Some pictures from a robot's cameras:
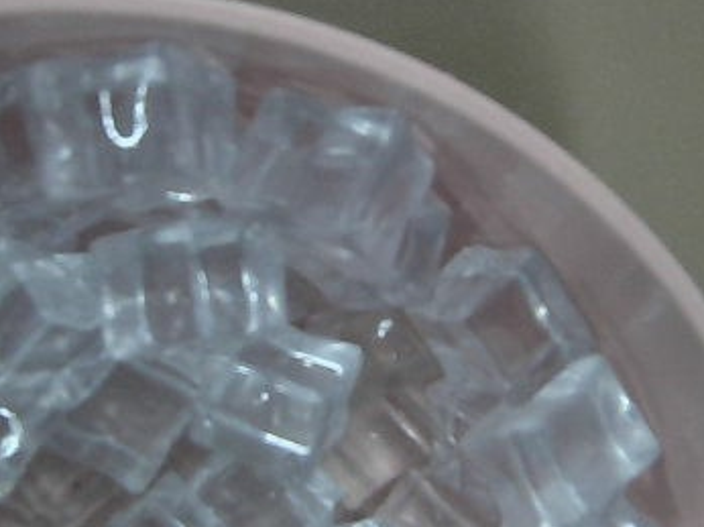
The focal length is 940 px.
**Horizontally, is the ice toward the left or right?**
right

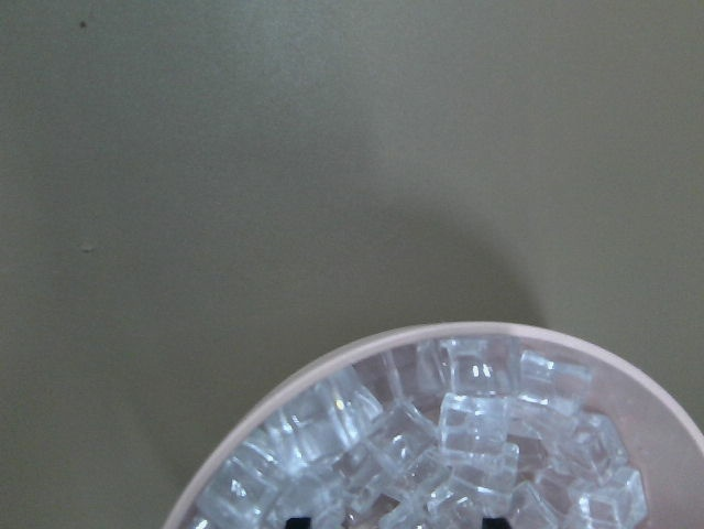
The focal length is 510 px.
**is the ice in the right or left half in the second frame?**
right

